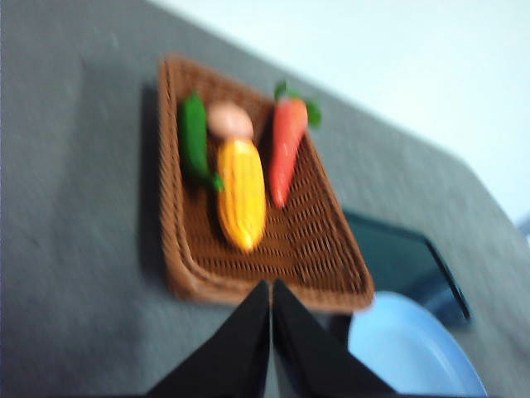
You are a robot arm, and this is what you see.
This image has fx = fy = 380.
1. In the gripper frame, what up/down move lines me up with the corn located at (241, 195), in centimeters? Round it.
Down 4 cm
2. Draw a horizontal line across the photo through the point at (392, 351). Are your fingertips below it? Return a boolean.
False
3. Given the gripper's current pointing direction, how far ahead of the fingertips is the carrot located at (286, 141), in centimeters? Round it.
33 cm
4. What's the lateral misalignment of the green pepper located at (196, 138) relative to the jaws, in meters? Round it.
Left 0.08 m
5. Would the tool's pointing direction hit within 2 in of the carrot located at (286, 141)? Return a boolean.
True
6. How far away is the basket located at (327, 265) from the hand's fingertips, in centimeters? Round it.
25 cm
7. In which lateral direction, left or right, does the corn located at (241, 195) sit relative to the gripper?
Left
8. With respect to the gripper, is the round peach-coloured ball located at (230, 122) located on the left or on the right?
Left
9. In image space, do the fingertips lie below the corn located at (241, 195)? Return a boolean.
True
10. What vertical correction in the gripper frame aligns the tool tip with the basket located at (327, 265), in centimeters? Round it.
Down 12 cm
